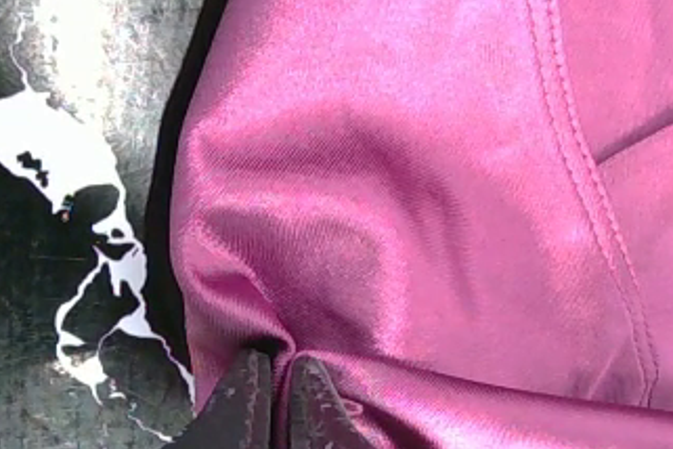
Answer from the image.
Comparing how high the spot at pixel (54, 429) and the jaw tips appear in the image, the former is lower.
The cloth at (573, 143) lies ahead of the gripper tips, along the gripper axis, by 2.2 in.
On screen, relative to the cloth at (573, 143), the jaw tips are lower.
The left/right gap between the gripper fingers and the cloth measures 2.4 in to the right.
